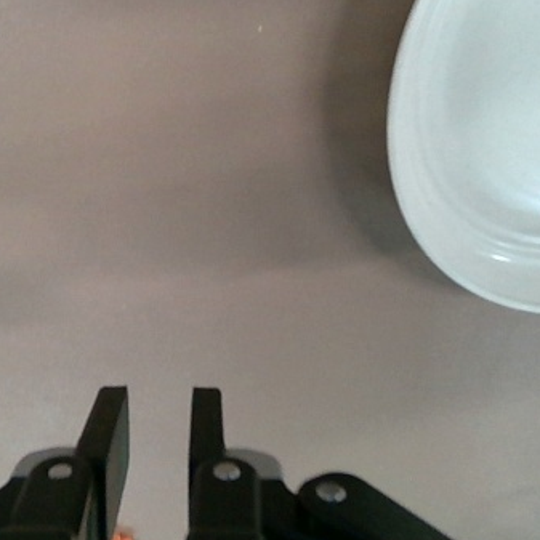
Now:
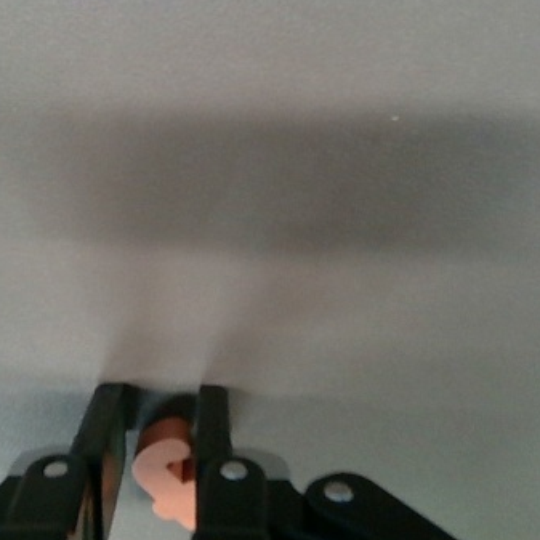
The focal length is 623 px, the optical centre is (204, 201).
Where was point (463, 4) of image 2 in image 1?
[161, 375]
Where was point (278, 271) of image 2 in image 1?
[131, 471]
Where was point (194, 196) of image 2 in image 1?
hidden
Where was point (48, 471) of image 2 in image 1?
on the gripper
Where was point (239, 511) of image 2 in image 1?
on the gripper
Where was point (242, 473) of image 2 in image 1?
on the gripper
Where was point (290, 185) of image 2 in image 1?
hidden
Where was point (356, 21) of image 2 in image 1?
hidden
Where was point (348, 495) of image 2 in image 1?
on the gripper
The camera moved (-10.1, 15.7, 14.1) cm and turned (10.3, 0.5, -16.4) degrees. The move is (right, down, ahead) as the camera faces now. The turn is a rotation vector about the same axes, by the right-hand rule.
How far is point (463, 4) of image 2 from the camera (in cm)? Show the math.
Same point in image 1: (161, 375)
Lens distortion: small
Without the rotation = (161, 375) rotated by (-10.3, -0.5, 16.4) degrees = (85, 480)
Parallax in y = 480 - 4 = 476 px
Pixels from centre = 480 - 201 = 279 px
Depth = (focal length * move down - pixels from centre * move ahead) / parallax = (623 * 15.7 - 279 * 14.1) / 476 = (9781.1 - 3933.9) / 476 = 5847.2 / 476 = 12.3 cm
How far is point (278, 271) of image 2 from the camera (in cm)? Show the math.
Same point in image 1: (131, 471)
Lens distortion: small
Without the rotation = (131, 471) rotated by (-10.3, -0.5, 16.4) degrees = (20, 579)
Parallax in y = 579 - 271 = 308 px
Pixels from centre = 579 - 201 = 378 px
Depth = (focal length * move down - pixels from centre * move ahead) / parallax = (623 * 15.7 - 378 * 14.1) / 308 = (9781.1 - 5329.8) / 308 = 4451.3 / 308 = 14.5 cm
